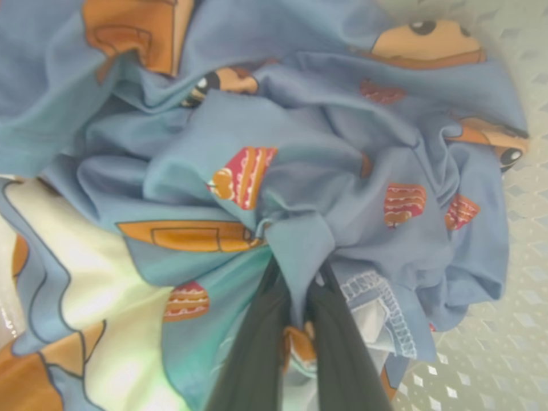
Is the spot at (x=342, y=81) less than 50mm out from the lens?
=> No
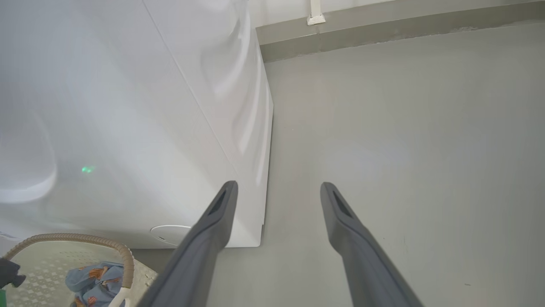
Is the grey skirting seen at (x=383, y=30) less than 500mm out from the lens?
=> No
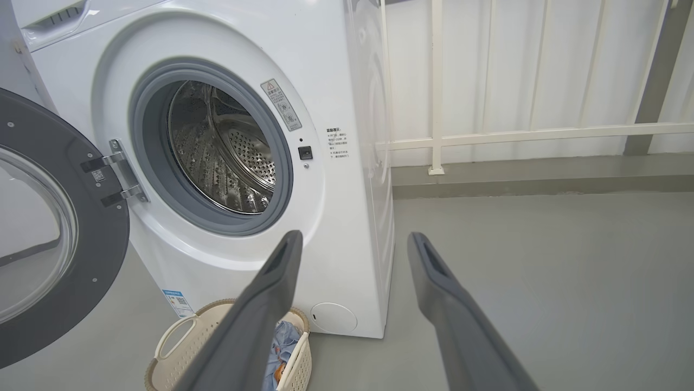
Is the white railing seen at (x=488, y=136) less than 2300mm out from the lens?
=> Yes
